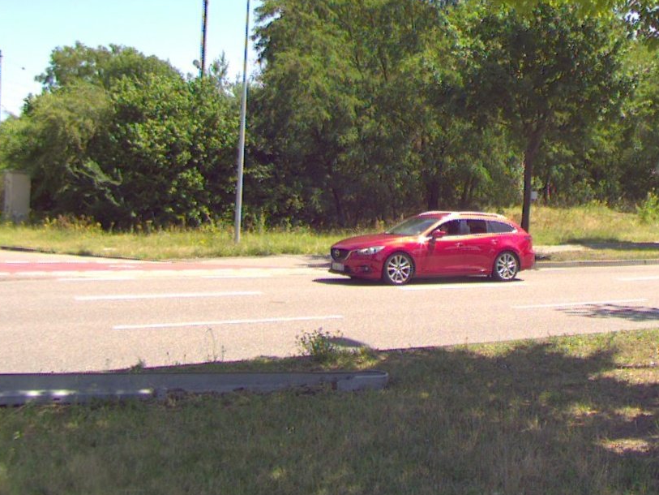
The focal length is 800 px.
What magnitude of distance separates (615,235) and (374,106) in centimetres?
1046

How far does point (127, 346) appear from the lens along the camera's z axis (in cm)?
811

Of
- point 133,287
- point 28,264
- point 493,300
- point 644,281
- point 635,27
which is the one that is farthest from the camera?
point 28,264

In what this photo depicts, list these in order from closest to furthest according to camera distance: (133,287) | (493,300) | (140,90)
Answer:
(493,300) < (133,287) < (140,90)

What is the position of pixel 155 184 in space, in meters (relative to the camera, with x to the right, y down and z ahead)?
(-6.00, -2.12, 28.15)

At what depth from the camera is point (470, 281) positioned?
50.8 feet

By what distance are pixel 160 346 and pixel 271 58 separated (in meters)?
23.3

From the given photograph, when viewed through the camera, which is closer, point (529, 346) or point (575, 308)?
point (529, 346)

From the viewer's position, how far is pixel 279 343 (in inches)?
327

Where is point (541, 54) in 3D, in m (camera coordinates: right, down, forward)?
(5.89, -5.12, 21.55)

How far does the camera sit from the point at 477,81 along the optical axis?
2087 cm

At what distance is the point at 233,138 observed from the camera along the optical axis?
28.5 meters

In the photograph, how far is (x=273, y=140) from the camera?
30.7m

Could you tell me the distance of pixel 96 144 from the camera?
2896 cm

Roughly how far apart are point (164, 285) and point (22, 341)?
5.68 m

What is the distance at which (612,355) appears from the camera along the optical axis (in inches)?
287

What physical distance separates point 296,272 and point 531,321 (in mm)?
7843

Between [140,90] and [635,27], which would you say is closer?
[635,27]

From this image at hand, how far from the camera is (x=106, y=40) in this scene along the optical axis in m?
49.0

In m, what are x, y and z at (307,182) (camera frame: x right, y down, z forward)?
(-0.79, -2.34, 30.22)

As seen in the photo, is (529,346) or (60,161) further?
(60,161)

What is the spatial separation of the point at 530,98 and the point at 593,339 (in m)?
15.2

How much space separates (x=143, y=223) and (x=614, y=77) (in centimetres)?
1622
